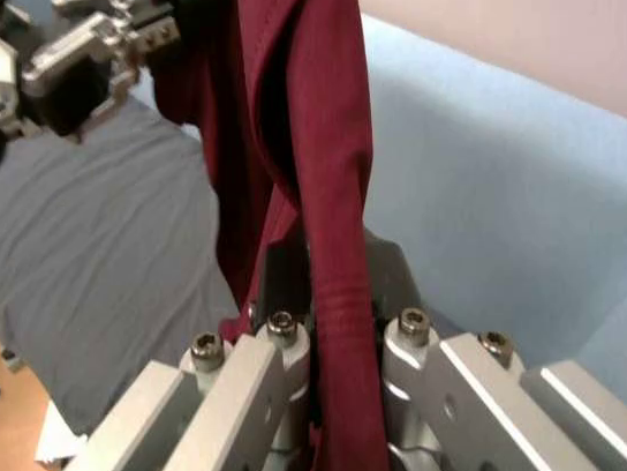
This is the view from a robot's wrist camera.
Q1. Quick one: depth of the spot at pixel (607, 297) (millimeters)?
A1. approximately 653 millimeters

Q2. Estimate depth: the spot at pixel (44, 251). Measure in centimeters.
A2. approximately 70.4 centimeters

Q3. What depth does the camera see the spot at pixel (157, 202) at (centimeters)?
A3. approximately 77.1 centimeters

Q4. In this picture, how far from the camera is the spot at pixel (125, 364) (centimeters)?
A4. approximately 57.2 centimeters

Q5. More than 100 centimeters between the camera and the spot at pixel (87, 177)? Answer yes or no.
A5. no

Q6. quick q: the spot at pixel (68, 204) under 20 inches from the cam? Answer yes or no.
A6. no

